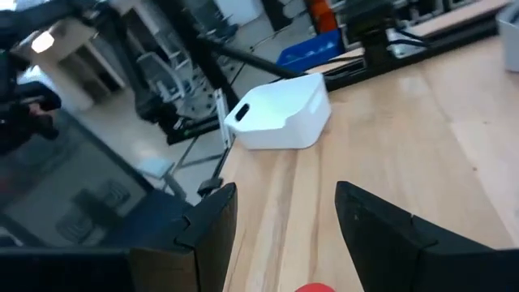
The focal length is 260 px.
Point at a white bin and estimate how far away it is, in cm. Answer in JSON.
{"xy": [274, 129], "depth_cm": 48.2}
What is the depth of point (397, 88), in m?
0.494
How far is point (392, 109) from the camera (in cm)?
45.6
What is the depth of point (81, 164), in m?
1.154
